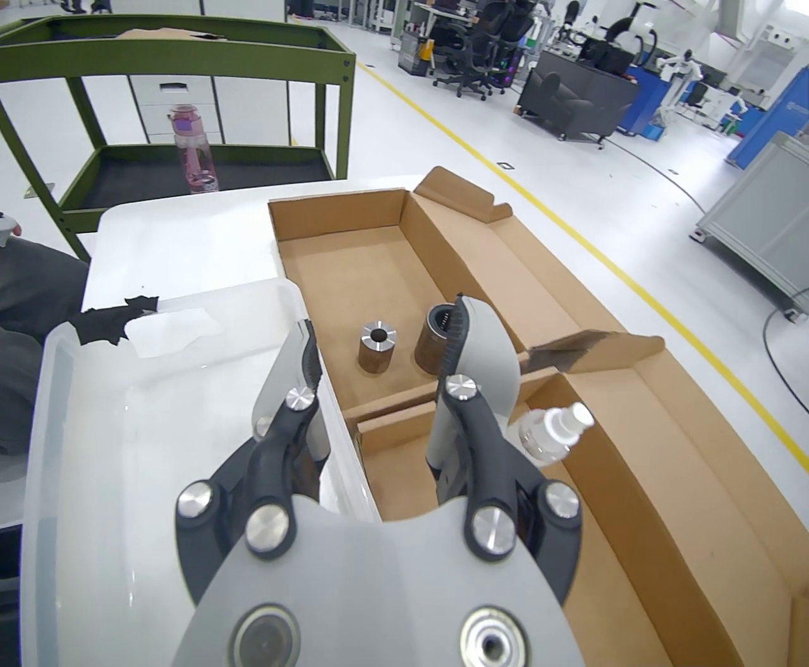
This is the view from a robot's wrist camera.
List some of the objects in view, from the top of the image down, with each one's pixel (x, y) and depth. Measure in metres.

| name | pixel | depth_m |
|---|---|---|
| green metal cart | [299, 52] | 0.530 |
| black office chair | [473, 54] | 3.402 |
| blue cabinet | [653, 90] | 3.435 |
| black office chair | [694, 99] | 4.768 |
| pink water bottle | [192, 143] | 0.703 |
| cardboard box | [400, 285] | 0.440 |
| black tape | [108, 324] | 0.242 |
| metal cylinder | [378, 340] | 0.333 |
| metal cylinder | [430, 347] | 0.328 |
| white plastic bin | [119, 431] | 0.275 |
| clear plastic bottle | [548, 436] | 0.212 |

